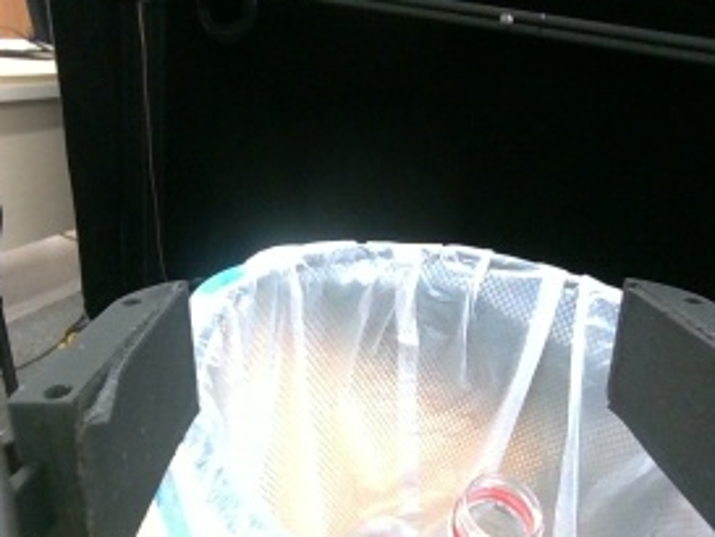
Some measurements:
The bag at <357, 386> lies at roughly 0.31 meters from the camera.
The distance from the camera to pixel <326, 111> is 1.46 meters.
Relative to the camera, pixel <590, 328> sits at a depth of 0.29 meters.
Measured in 3D, the distance from pixel <326, 111> to the bag at <357, 386> is 1.24 meters.
The extra depth of pixel <428, 163> over pixel <553, 438> is 1.07 meters.
The distance between the lens and pixel <530, 58> is 1.20 meters.
Pixel <208, 11> sits 1.51 meters from the camera.
Pixel <378, 124> has a depth from the camera of 1.40 meters.
